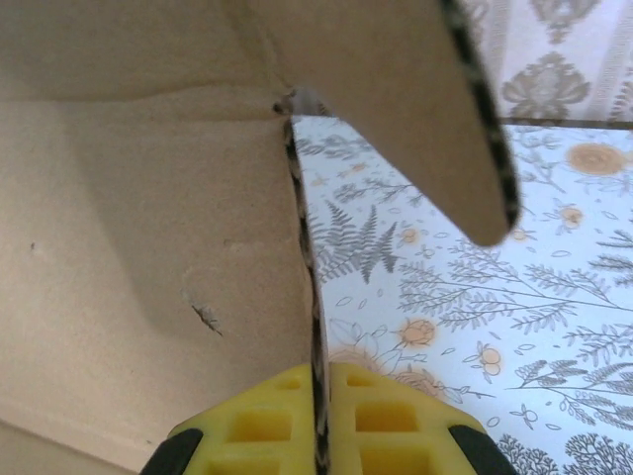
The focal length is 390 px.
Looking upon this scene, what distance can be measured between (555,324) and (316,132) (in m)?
0.286

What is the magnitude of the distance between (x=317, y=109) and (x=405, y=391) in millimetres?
411

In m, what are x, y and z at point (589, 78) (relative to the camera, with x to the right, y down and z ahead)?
(0.226, -0.132, 0.319)

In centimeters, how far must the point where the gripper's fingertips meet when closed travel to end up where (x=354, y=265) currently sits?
20.5

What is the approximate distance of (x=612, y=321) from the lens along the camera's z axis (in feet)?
0.755

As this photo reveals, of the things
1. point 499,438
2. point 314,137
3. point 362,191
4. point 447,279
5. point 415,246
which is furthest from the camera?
point 314,137

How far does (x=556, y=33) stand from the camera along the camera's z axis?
30.4 centimetres

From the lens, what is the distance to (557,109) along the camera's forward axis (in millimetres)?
348

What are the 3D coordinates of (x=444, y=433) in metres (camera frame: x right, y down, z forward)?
(0.020, 0.031, 0.061)

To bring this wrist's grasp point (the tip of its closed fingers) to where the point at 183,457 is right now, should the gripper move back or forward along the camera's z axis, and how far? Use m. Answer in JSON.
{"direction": "back", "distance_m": 0.037}

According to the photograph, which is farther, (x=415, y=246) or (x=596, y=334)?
(x=415, y=246)

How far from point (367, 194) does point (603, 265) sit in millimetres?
180

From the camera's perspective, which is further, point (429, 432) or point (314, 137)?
point (314, 137)

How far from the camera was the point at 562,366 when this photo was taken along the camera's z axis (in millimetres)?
220

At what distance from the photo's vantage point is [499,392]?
21.9cm

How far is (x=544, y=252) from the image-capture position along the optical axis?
0.268m

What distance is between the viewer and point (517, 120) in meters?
0.365

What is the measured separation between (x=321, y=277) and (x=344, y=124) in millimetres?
193

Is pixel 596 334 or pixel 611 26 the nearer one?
pixel 596 334

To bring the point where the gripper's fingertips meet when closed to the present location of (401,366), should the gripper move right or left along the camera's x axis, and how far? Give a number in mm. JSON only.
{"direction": "right", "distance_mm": 50}

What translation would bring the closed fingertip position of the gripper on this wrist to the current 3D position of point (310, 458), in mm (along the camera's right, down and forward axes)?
(-3, -4, -38)

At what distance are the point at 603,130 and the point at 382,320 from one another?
25.9cm

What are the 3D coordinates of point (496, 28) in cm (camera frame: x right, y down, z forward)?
(14.6, -17.3, 31.6)

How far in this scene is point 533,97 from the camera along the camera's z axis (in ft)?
1.139

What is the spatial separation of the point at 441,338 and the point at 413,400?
0.617 ft

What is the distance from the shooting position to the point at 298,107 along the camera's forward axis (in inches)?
17.88

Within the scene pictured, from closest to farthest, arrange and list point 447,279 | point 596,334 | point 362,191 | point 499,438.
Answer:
point 499,438 < point 596,334 < point 447,279 < point 362,191
